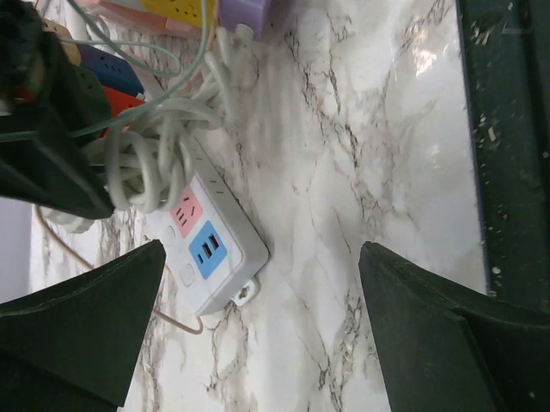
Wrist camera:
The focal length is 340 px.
The gap between the jaw tips and the white power strip seen at (215, 248) is about 11 centimetres.
Relative to the gripper, the yellow cube socket seen at (187, 13) is on the left.
Only counting the approach direction, the yellow cube socket seen at (187, 13) is forward of the fingertip plane by 20 centimetres.
